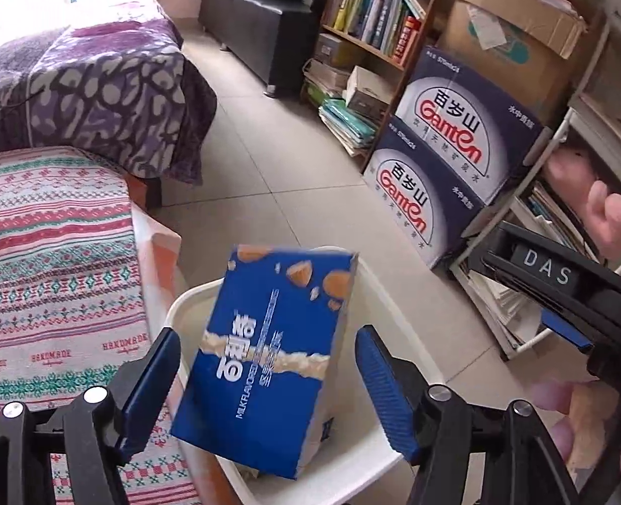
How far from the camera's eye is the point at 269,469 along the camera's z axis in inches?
3.38

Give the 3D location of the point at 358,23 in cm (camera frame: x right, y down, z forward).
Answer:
(19.6, -78.0, 84.6)

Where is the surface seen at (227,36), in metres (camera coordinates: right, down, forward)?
(-0.413, -1.189, 1.354)

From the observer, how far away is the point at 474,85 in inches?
21.68

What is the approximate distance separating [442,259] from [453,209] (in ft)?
0.46

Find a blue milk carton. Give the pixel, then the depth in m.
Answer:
(269, 360), 0.104 m

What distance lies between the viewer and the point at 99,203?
0.972 feet

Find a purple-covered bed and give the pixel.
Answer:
(23, 88)

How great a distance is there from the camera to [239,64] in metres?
1.36

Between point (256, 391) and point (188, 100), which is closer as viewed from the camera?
point (256, 391)

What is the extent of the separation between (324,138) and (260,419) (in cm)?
105.6

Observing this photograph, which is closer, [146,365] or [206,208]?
[146,365]

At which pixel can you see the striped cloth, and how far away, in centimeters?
(3, 274), 19.3 centimeters

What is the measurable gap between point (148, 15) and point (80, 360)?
3.038 ft

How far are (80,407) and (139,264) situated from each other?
0.23 metres

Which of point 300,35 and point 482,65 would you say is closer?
point 482,65

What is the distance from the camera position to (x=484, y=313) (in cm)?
69.4

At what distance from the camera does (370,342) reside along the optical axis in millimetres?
106

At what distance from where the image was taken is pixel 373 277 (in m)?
0.34

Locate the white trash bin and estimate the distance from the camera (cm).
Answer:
[345, 490], 19.3 cm

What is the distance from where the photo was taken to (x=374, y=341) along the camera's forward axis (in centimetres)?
10.5
